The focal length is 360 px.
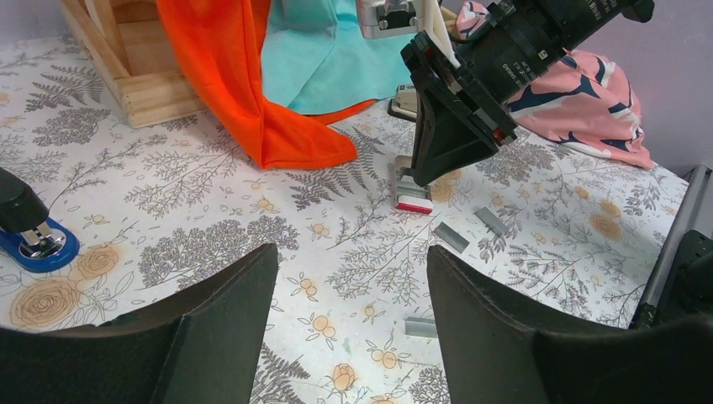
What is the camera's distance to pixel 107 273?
0.28 metres

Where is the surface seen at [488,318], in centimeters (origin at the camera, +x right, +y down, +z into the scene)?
(2.9, 2.5, 8.1)

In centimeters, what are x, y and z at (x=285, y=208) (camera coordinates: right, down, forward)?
(-7.2, 0.2, 35.7)

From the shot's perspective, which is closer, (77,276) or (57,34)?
(77,276)

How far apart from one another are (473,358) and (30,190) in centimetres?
29.6

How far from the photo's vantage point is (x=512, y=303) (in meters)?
0.09

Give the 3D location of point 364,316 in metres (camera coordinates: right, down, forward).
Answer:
(0.005, 0.092, 0.301)

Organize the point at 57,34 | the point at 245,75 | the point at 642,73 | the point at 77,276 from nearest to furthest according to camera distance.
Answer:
the point at 77,276 → the point at 245,75 → the point at 57,34 → the point at 642,73

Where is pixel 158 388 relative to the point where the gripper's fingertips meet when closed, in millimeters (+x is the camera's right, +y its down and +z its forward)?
(-32, 13, -88)

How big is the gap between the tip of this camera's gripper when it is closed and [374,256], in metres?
0.20

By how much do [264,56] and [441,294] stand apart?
0.39m

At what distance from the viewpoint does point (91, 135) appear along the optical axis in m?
0.36

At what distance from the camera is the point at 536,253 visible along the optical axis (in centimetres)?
38.8

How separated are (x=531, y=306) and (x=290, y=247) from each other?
0.872 feet

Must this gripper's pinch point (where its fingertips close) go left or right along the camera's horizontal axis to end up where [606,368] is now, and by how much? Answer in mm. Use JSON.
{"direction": "right", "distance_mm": 35}

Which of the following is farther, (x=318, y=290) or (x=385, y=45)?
(x=385, y=45)

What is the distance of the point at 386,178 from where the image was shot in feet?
1.36

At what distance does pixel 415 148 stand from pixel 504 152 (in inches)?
8.71

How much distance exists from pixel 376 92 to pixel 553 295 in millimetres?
330

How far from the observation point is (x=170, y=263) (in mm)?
295

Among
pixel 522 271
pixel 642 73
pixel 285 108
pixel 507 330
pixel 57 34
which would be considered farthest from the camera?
pixel 642 73

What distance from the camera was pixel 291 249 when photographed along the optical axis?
32.8 centimetres

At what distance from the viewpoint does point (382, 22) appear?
0.728 feet

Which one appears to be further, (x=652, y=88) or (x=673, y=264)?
(x=652, y=88)

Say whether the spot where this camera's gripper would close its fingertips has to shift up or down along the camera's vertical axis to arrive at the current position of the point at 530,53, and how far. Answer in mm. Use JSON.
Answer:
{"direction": "up", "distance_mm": 122}

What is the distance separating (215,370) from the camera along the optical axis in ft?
0.28

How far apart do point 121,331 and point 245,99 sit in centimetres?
31.7
